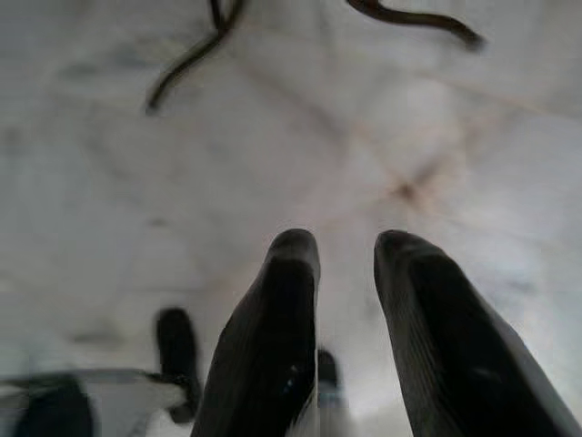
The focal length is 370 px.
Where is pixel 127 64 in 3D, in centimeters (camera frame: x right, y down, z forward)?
(-35.6, -32.5, 79.7)

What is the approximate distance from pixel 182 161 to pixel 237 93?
0.185m

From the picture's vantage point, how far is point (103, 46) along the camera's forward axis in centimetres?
80.8

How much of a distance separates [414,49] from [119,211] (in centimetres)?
68.3

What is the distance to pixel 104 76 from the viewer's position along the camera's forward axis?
799 millimetres

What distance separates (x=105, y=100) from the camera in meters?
0.791

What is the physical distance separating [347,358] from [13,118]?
861 mm

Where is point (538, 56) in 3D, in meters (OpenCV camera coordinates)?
(0.494, -0.312, 0.730)

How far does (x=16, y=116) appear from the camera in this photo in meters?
0.808

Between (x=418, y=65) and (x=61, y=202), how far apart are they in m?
0.786

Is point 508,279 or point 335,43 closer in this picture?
point 508,279

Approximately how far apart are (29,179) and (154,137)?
0.288m

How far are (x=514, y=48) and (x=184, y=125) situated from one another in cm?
68.8

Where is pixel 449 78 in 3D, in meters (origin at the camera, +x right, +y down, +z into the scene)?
(0.309, -0.262, 0.712)

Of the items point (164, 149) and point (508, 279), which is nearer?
point (508, 279)

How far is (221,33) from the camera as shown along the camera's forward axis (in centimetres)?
63.1

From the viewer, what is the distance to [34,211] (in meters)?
0.772

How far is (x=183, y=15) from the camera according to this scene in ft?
2.625

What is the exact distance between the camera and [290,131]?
2.430 feet

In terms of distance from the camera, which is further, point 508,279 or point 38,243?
point 38,243

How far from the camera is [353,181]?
2.198 feet
